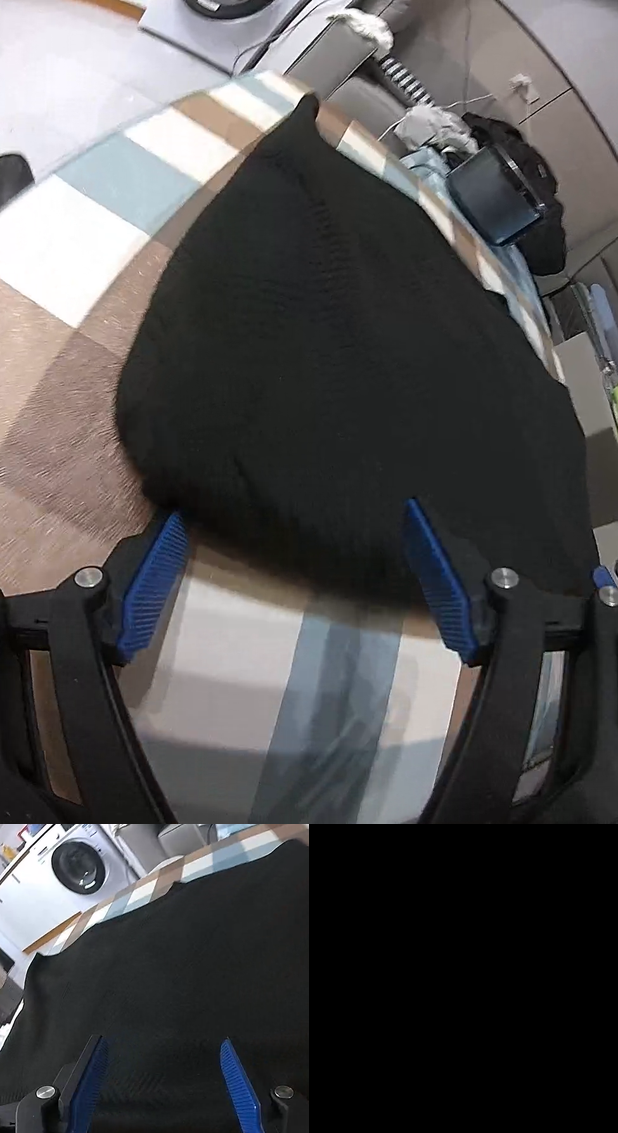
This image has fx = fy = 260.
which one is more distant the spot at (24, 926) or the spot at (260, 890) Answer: The spot at (24, 926)
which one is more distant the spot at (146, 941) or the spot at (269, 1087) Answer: The spot at (146, 941)
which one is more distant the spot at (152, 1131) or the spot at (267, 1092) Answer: The spot at (152, 1131)
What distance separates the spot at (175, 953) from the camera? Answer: 28.8 cm
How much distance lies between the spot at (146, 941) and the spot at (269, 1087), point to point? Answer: 28.1 cm
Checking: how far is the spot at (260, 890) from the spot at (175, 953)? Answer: 12.9 cm
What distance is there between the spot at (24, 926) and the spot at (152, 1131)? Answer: 300.4 cm
